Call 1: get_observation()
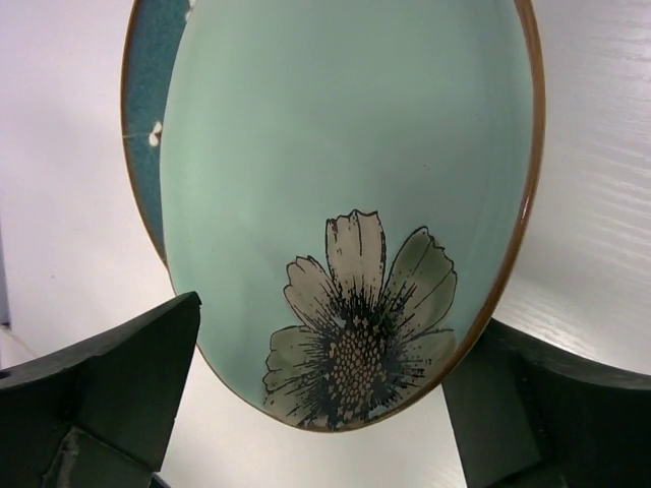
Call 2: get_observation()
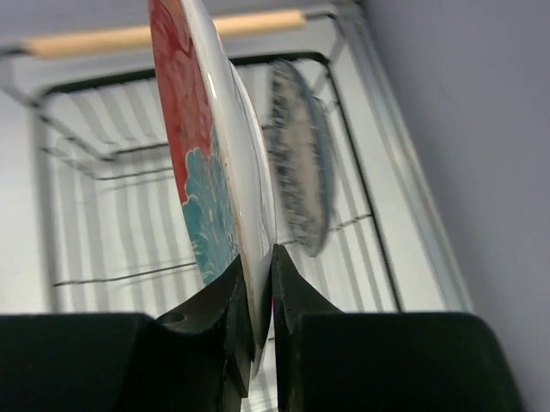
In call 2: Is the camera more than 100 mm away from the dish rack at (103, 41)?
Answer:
yes
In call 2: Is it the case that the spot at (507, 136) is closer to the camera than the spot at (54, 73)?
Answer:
yes
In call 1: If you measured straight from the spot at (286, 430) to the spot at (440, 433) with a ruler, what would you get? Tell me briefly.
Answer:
Roughly 101 mm in a straight line.
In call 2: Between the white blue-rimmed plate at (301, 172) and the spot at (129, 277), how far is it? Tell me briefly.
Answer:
I get 261 mm.
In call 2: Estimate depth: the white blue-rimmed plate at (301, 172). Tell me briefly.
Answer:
Roughly 391 mm.
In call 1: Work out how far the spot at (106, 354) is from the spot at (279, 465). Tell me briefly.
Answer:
approx 211 mm
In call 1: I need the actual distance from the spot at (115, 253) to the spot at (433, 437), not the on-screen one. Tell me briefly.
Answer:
258 mm or so.
